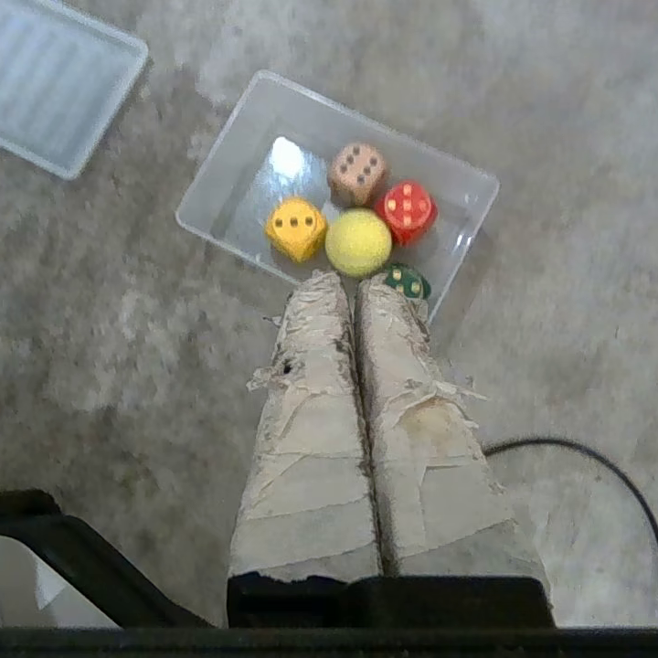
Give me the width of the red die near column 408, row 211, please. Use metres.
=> about 0.050 m
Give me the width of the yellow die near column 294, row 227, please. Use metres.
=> about 0.056 m
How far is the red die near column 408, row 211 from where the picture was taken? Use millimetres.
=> about 568 mm
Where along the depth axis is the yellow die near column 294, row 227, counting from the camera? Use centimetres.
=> about 57.6 cm
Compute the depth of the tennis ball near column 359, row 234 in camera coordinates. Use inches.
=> about 22.3 in
